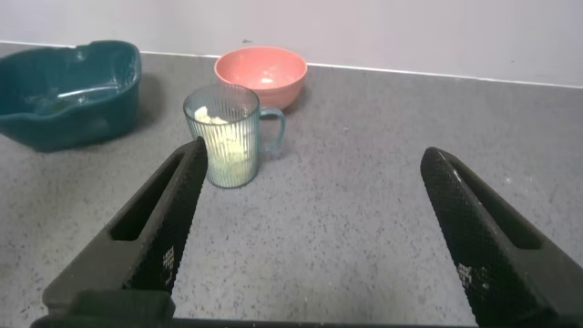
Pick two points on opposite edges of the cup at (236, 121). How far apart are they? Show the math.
Physical size ≈ 12.0 cm
Opposite edges: (223, 84), (255, 174)
Size in pixels = sqrt((255 - 223)^2 + (174 - 84)^2) = 96 px
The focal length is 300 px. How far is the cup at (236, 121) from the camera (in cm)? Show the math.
Depth = focal length * physical size / size in pixels = 300 * 12.0 / 96 = 37.5 cm
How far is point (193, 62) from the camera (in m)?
0.639
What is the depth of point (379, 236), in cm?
34.2
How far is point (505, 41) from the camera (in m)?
0.573
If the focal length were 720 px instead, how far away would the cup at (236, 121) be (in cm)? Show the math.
Depth = focal length * physical size / size in pixels = 720 * 12.0 / 96 = 90.0 cm
